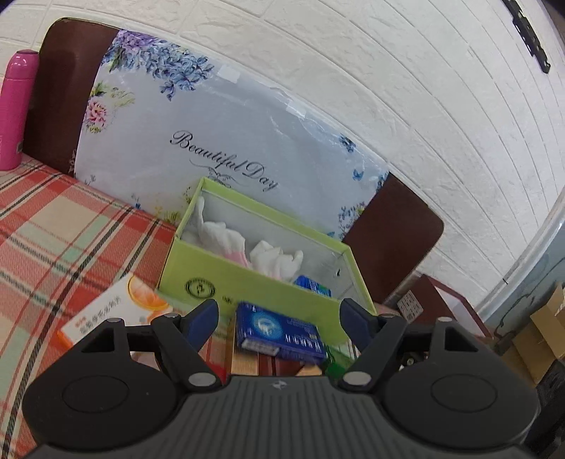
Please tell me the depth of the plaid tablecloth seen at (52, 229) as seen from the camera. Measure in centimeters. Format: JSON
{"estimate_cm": 24.0}
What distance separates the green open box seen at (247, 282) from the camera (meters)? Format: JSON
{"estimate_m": 0.278}
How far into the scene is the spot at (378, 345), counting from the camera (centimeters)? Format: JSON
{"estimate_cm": 7.6}
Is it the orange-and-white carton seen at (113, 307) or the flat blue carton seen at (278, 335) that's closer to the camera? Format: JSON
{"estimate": "orange-and-white carton"}
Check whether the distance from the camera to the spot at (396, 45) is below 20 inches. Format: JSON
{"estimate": true}
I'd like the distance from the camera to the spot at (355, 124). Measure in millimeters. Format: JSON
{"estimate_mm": 371}
